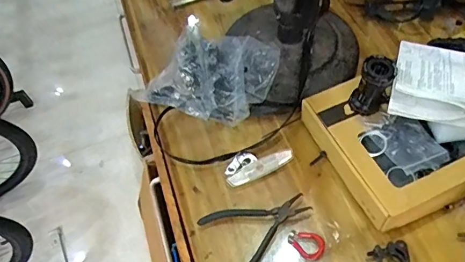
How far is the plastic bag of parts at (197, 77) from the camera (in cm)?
74.5
